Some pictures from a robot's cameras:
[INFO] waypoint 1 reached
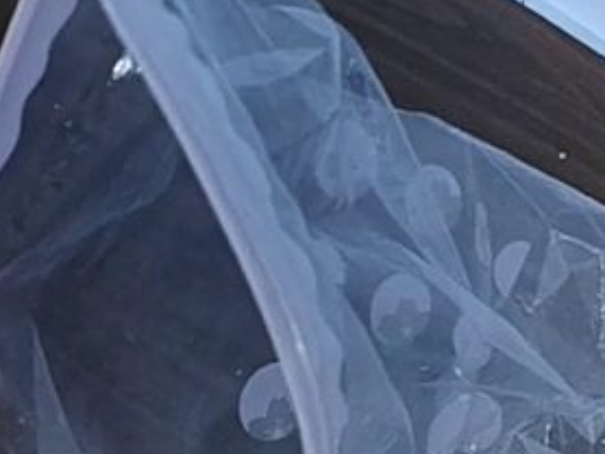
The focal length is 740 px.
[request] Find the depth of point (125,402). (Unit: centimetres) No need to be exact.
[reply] 28
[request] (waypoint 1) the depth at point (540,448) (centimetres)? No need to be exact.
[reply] 29
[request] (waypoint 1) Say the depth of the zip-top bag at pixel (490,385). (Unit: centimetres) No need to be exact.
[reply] 30
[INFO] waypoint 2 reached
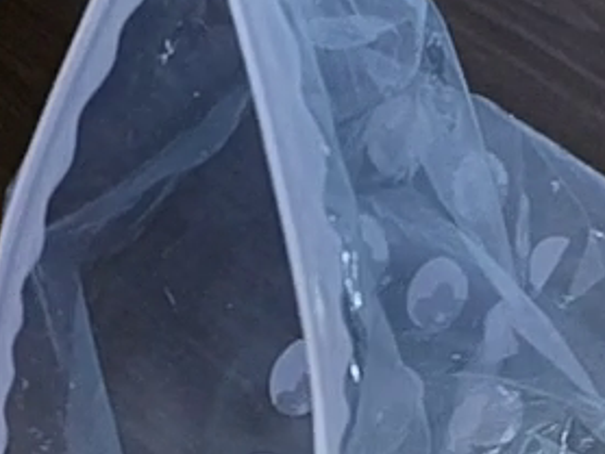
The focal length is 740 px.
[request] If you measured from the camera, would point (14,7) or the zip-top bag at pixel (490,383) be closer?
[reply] zip-top bag at pixel (490,383)
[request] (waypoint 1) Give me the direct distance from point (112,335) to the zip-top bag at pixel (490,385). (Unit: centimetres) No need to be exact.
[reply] 16
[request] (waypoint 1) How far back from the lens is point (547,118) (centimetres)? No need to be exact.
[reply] 40
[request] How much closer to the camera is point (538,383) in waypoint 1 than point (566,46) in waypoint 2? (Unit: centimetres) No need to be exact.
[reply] 9
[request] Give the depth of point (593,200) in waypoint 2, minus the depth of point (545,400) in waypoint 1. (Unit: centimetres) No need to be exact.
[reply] 5
